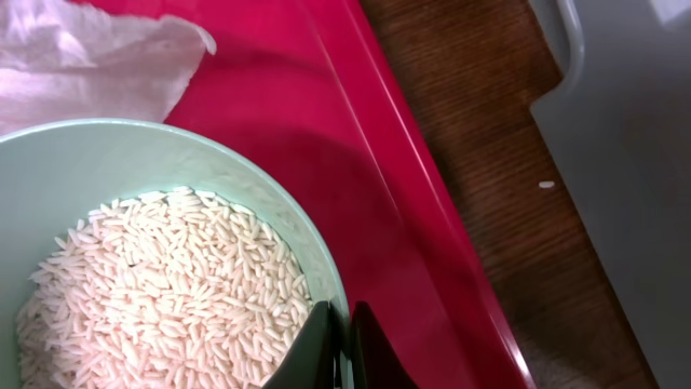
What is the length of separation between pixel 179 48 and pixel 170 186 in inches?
2.16

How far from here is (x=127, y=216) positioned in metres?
0.109

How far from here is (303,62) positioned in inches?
5.20

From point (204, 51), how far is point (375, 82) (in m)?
0.065

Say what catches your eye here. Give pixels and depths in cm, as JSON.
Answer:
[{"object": "mint green bowl", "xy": [97, 172], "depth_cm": 9.8}]

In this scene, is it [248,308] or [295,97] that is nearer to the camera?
[248,308]

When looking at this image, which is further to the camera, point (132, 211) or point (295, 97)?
point (295, 97)

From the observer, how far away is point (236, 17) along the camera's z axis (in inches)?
5.16

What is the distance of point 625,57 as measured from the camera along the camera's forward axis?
3.89 inches

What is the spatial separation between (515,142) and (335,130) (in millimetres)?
72

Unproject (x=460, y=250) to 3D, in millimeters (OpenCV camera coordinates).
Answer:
(39, 18, 118)

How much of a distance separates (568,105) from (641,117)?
0.079 ft

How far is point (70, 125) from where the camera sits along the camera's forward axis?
0.277ft

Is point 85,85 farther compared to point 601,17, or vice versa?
point 85,85

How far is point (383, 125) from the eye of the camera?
125 millimetres

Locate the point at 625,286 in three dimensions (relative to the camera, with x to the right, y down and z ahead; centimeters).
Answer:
(10.7, 3.5, 13.3)

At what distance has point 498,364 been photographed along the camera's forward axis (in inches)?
4.77

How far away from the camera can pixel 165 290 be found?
0.108 metres
